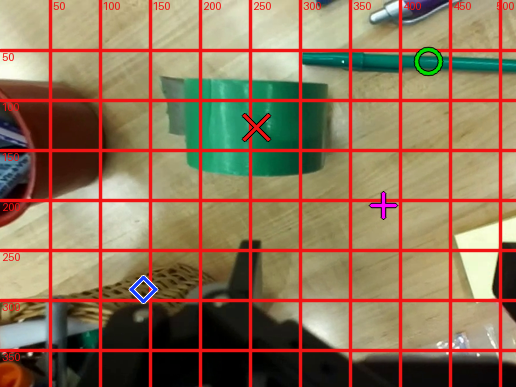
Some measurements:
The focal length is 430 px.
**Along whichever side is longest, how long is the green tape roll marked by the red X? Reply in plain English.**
The longest side of the green tape roll marked by the red X is approximately 9.9 cm.

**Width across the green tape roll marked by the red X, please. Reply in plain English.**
The green tape roll marked by the red X is roughly 4.7 cm across.

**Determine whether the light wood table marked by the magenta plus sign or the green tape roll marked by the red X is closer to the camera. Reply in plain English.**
Of the two, the light wood table marked by the magenta plus sign and the green tape roll marked by the red X, the one nearest the camera is the green tape roll.

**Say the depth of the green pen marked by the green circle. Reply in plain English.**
Relative to the camera, the green pen marked by the green circle sits at a depth of 26.6 cm.

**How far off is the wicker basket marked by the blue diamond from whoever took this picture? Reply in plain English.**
Along the camera's viewing axis, the wicker basket marked by the blue diamond is 26.7 cm out.

